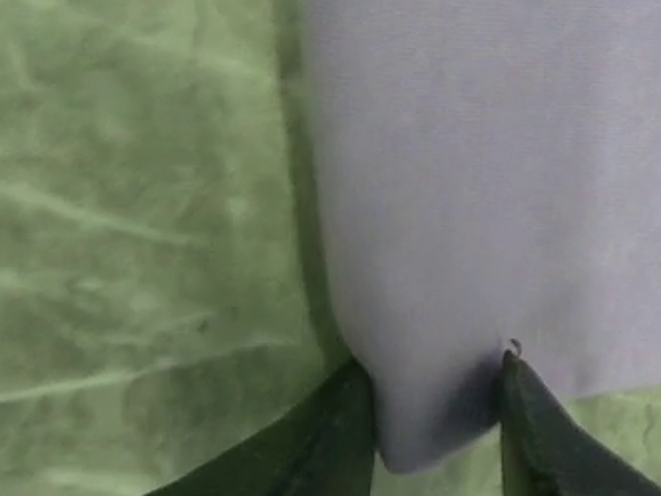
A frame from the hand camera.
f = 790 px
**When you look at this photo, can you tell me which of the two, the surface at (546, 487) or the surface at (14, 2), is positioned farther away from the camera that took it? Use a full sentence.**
Given the surface at (546, 487) and the surface at (14, 2), the farther one from the lens is the surface at (14, 2).

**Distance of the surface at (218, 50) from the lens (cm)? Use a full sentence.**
Measured from the camera, the surface at (218, 50) is 12.8 cm away.

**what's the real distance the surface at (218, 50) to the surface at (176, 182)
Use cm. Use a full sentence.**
A straight line from the surface at (218, 50) to the surface at (176, 182) would be 2.2 cm long.

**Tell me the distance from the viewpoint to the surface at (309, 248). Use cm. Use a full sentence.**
Looking through the camera, the surface at (309, 248) is about 14.2 cm away.

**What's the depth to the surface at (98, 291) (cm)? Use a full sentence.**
The range from the camera to the surface at (98, 291) is 13.8 cm.

